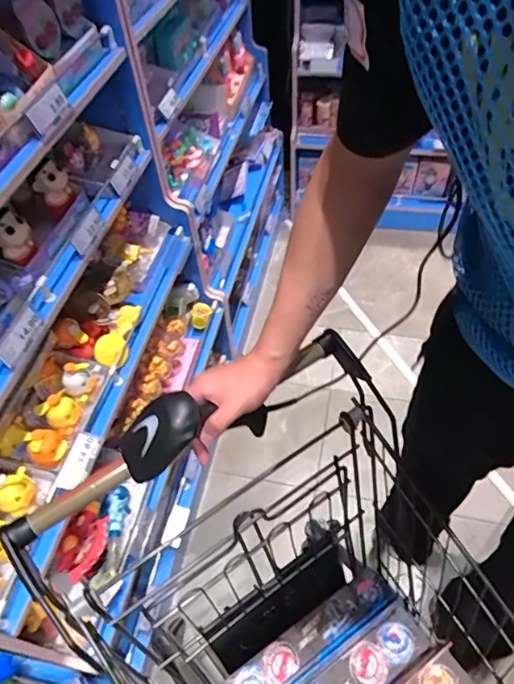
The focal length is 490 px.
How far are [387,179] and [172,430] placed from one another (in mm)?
344

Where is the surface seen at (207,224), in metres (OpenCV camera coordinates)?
(-0.146, -0.348, 1.448)

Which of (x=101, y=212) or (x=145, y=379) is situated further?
(x=145, y=379)

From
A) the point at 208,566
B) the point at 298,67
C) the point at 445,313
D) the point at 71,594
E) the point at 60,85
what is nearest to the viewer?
the point at 445,313

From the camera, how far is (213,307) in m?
1.33

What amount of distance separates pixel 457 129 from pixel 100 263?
2.673ft

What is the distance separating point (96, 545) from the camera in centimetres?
89.7

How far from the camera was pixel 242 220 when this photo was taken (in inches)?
62.56

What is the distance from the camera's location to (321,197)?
498 mm

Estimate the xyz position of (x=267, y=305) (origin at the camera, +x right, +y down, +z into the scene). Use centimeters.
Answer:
(4.2, -14.3, 191.4)

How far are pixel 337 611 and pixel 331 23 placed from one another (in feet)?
5.63

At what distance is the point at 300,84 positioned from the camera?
1668 millimetres

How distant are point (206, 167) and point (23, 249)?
2.151 feet

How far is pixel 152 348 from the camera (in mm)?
1133

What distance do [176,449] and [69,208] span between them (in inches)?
21.13

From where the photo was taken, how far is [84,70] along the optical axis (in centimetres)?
76.6

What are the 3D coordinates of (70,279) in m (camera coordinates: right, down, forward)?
(-0.307, -0.103, 0.808)

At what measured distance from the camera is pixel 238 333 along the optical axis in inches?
65.60

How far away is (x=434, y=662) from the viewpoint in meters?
0.65

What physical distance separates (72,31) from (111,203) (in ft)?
0.90

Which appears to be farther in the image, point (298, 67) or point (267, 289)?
point (267, 289)

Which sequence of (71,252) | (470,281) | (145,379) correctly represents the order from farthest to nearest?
(145,379) → (71,252) → (470,281)

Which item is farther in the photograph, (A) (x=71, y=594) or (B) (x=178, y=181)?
(B) (x=178, y=181)
